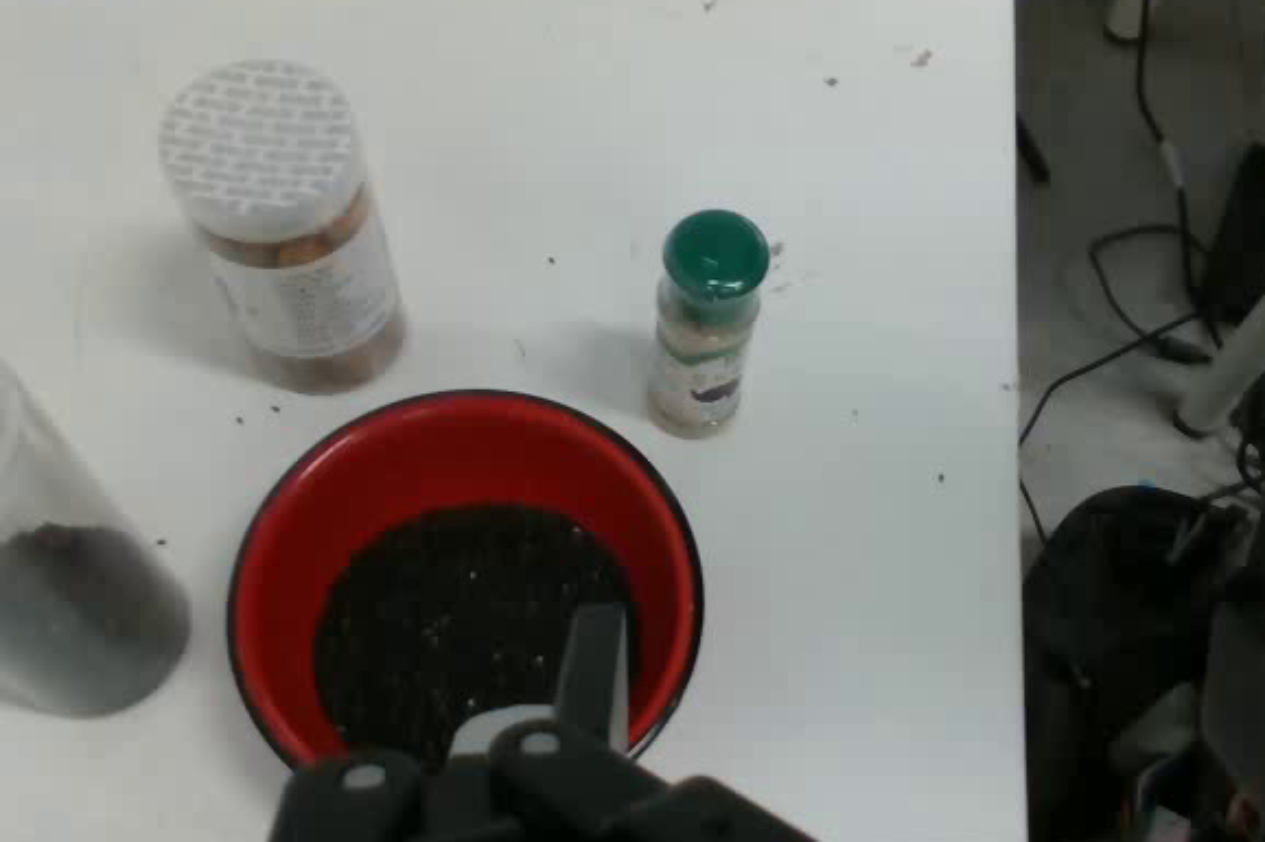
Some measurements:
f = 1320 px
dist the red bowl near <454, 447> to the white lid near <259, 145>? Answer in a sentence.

The distance separating the red bowl near <454, 447> and the white lid near <259, 145> is roughly 11.9 centimeters.

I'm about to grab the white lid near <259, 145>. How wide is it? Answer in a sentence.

The width of the white lid near <259, 145> is 6.1 centimeters.

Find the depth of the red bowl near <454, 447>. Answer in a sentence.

Measured from the camera, the red bowl near <454, 447> is 47.7 centimeters away.

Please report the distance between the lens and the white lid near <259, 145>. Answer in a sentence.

Seen from the camera, the white lid near <259, 145> lies at a depth of 43.5 centimeters.

